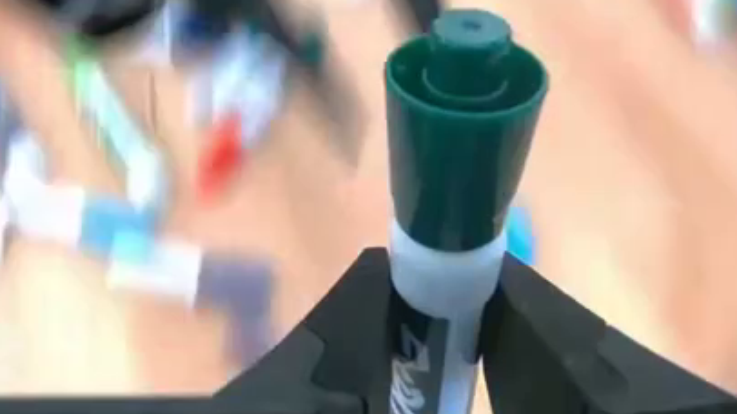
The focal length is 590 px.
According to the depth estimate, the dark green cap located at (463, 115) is 64 mm from the camera.
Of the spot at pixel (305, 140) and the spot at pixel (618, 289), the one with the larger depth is the spot at pixel (305, 140).
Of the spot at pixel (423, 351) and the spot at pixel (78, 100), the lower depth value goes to the spot at pixel (423, 351).
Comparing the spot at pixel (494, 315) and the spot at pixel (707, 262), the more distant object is the spot at pixel (707, 262).
